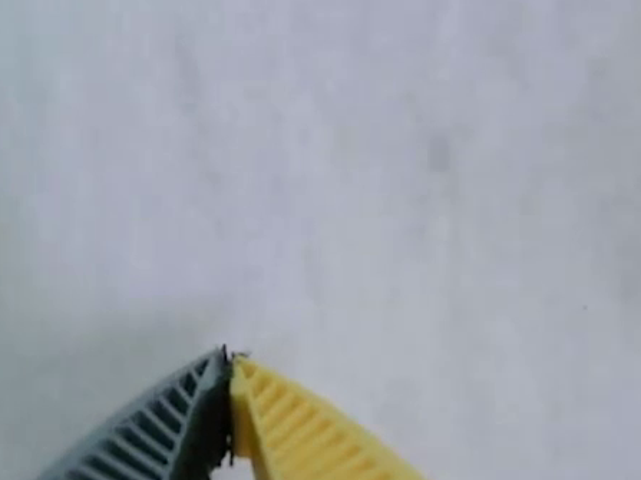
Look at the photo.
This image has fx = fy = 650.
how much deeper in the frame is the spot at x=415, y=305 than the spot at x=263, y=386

around 3.9 centimeters

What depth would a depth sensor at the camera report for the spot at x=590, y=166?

around 16.4 centimeters

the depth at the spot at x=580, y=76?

around 17.0 centimeters

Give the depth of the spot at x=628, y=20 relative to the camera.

around 17.4 centimeters

